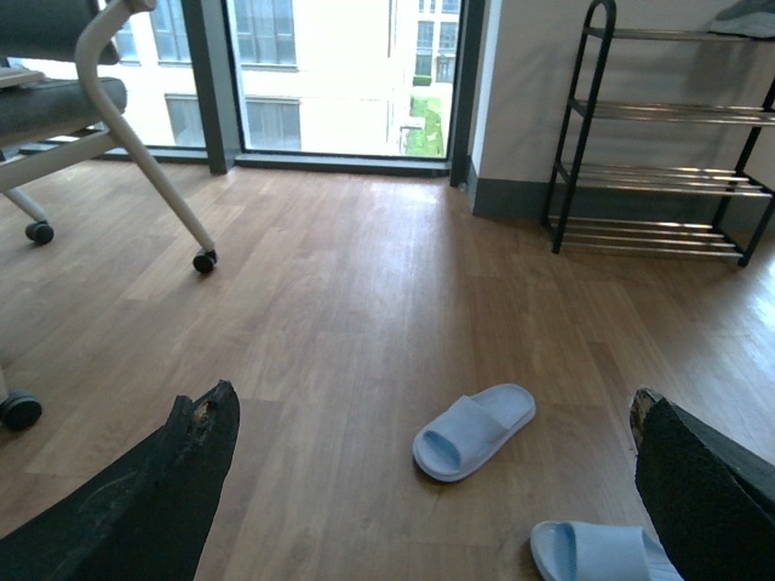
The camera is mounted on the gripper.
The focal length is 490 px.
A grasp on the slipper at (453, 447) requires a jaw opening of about 9.7 cm.
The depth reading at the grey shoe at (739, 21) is 108.0 cm.
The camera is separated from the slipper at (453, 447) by 69.2 cm.
